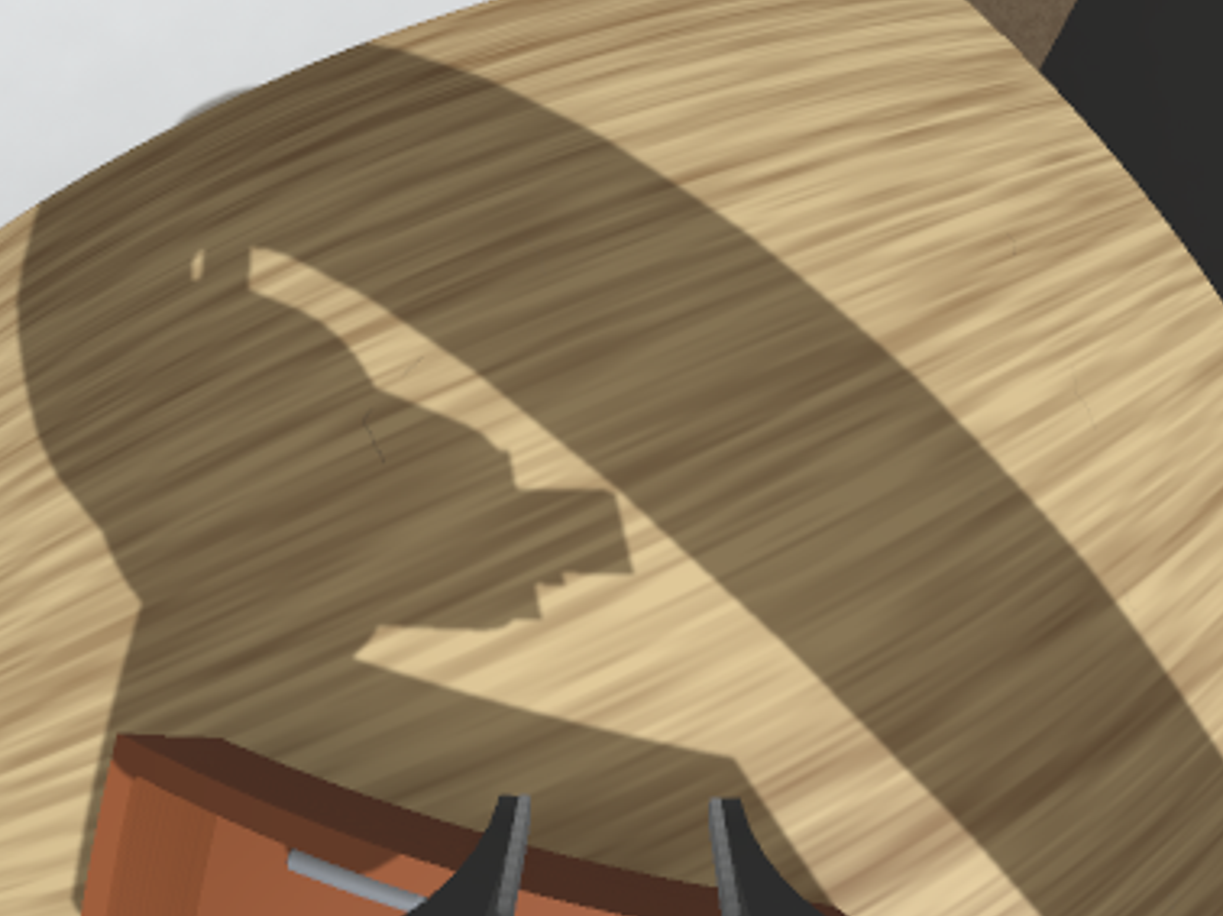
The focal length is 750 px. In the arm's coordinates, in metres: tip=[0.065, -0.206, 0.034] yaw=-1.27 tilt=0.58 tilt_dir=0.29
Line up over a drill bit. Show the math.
Drill bit: pixel (406, 901)
Going straight down, the gripper lands at: (618, 781)
Offset right in the image ≈ -0.043 m
Offset up in the image ≈ -0.027 m
Image right, in the arm's axes = (cos(yaw), sin(yaw)) = (cos(-1.27), sin(-1.27)) = (0.296, -0.955)
Image up, in the arm's axes = (-sin(yaw), cos(yaw)) = (0.955, 0.296)
Move = offset right × image right + offset up × image up = -0.043 × (0.296, -0.955) + (-0.027) × (0.955, 0.296) = (-0.039, 0.033) m
Target = tip + move = (0.065, -0.206) + (-0.039, 0.033) = (0.026, -0.173) m
Length of the move = √((-0.039)² + 0.033²) = 0.051 m
Lined up before the move (within 0.02 m)? 0.051 ≥ 0.02, so no
